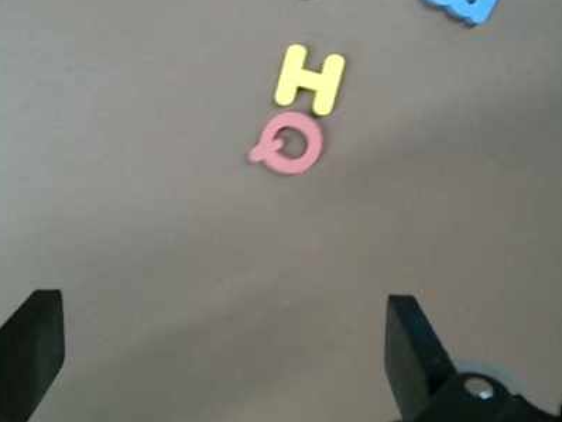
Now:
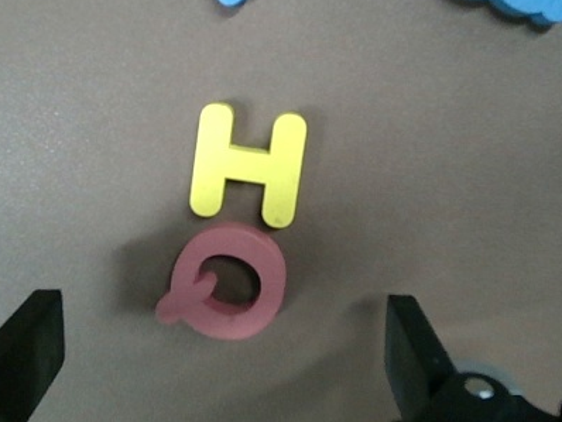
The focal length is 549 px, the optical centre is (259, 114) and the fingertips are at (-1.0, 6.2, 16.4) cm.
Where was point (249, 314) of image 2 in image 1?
[300, 160]
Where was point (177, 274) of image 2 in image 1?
[263, 135]
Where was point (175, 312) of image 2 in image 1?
[259, 156]
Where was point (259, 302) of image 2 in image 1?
[306, 154]
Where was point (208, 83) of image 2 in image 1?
[291, 34]
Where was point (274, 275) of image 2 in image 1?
[316, 141]
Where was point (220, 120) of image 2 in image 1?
[298, 54]
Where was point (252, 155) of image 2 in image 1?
[311, 74]
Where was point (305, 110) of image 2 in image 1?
[343, 54]
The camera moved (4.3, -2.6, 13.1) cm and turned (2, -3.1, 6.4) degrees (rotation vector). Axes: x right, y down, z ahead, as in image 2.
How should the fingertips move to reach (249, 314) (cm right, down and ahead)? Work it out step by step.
Same point in image 1: (300, 160)
Lens distortion: small
Corrected for the turn = (300, 160) rotated by (-2, 3.1, -6.4) degrees = (336, 173)
Disparity in y = 173 - 314 = -141 px
Pixels from centre = 173 - 114 = 59 px
Depth = (focal length × move down - pixels from centre × move ahead) / disparity = (549 × (-2.6) - 59 × 13.1) / (-141) = (-1427.4 - 772.9) / (-141) = -2200.3 / (-141) = 15.6 cm
Right of the camera = (x - centre x) × depth / focal length = (249 - 259) × 15.6 / 549 = -0.3 cm
Down from the camera = (y - centre y) × depth / focal length = (314 - 114) × 15.6 / 549 = 5.7 cm
From the fingertips = (right, down, depth) - fingertips = (-0.3, 5.7, 15.6) - (-1.0, 6.2, 16.4) = (0.7, -0.5, -0.8) cm
Is that point where the fingertips would close? yes
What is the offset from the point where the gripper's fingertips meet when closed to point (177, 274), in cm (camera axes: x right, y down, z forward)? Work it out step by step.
Same point in image 1: (263, 135)
Lens distortion: small
Corrected for the turn = (263, 135) rotated by (-2, 3.1, -6.4) degrees = (296, 152)
Disparity in y = 152 - 274 = -122 px
Pixels from centre = 152 - 114 = 38 px
Depth = (focal length × move down - pixels from centre × move ahead) / disparity = (549 × (-2.6) - 38 × 13.1) / (-122) = (-1427.4 - 497.8) / (-122) = -1925.2 / (-122) = 15.8 cm
Right of the camera = (x - centre x) × depth / focal length = (177 - 259) × 15.8 / 549 = -2.4 cm
Down from the camera = (y - centre y) × depth / focal length = (274 - 114) × 15.8 / 549 = 4.6 cm
From the fingertips = (right, down, depth) - fingertips = (-2.4, 4.6, 15.8) - (-1.0, 6.2, 16.4) = (-1.4, -1.6, -0.6) cm
Is that point where the fingertips would close? maybe
